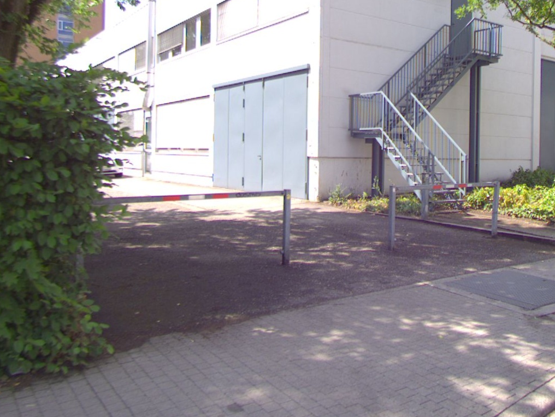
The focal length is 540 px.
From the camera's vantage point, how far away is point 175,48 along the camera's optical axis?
24.6 metres

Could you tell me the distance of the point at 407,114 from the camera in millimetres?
13607

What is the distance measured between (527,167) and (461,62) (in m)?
5.02

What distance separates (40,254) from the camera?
718cm

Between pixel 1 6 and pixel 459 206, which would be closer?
pixel 1 6

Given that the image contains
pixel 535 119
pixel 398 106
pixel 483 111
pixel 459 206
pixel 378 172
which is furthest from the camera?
pixel 535 119

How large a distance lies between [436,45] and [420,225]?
7.71m

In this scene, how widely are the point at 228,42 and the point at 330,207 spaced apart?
25.9 ft

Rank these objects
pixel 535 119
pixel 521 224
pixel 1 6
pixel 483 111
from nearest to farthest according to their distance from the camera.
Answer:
pixel 1 6 < pixel 521 224 < pixel 483 111 < pixel 535 119

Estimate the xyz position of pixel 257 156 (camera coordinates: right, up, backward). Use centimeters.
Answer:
(-59, 153, -1646)

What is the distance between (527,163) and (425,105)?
781 cm

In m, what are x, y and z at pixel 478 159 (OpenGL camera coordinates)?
(6.13, 1.42, -15.96)

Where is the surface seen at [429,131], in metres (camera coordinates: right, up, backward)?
(4.56, 2.21, -15.78)

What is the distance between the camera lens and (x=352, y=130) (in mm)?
13973

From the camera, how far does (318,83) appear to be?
13.6 metres

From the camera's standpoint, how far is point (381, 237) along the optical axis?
28.9ft

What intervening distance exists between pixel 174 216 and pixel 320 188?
4.35m

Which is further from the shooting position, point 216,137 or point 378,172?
point 216,137

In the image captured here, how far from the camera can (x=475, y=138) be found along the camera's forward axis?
625 inches

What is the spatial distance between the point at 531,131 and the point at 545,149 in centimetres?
114

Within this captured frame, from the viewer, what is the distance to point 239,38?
1721 cm

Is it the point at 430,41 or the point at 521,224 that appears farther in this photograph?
the point at 430,41

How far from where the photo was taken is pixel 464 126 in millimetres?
16611
